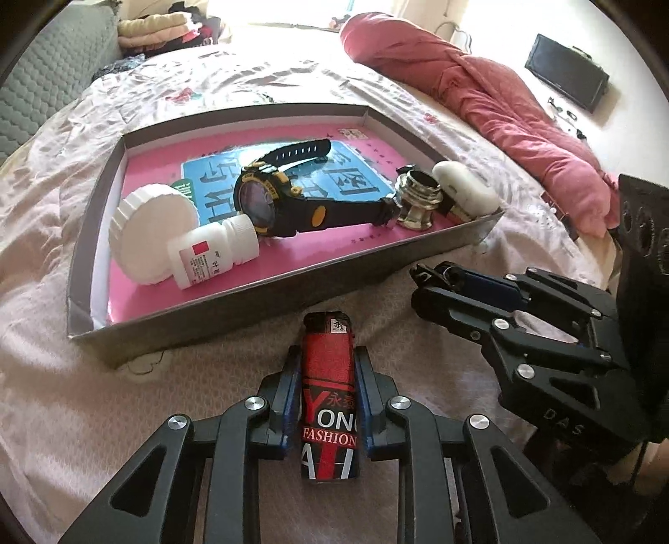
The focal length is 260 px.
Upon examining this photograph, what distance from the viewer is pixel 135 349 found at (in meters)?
0.089

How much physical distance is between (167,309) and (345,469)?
92 millimetres

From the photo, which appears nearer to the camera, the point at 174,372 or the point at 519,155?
the point at 174,372

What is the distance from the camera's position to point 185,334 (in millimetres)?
100

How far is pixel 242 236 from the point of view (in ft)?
0.394

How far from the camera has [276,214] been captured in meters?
0.129

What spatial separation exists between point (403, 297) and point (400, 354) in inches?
1.44

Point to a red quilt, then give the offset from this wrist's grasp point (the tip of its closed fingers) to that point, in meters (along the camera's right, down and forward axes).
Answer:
(501, 109), offset (0.539, -0.592, 0.398)

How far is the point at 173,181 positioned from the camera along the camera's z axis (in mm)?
170

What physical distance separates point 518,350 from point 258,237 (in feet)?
0.486

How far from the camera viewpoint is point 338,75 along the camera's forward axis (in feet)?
1.500

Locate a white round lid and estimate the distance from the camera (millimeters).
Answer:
(146, 234), 95 millimeters

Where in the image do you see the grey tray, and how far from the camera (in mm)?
(251, 301), 106 mm

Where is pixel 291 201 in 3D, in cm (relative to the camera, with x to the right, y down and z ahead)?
(-2.0, -4.4, 12.7)

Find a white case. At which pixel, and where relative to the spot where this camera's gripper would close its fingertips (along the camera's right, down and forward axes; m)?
(464, 193), offset (0.102, -0.106, 0.037)

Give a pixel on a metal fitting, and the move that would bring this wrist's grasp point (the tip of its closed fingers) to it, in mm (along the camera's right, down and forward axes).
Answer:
(418,205), offset (63, -92, 39)

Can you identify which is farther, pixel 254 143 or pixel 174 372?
pixel 254 143

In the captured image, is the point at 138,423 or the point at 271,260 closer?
the point at 138,423

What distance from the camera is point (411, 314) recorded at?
0.149 metres

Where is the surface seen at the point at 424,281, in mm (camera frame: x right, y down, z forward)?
(49, -3, 127)

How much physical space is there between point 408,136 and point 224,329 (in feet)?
0.892

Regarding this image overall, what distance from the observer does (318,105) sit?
9.96 inches

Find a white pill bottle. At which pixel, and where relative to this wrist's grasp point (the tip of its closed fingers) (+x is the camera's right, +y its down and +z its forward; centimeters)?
[213, 260], offset (-5.5, -4.8, -1.7)
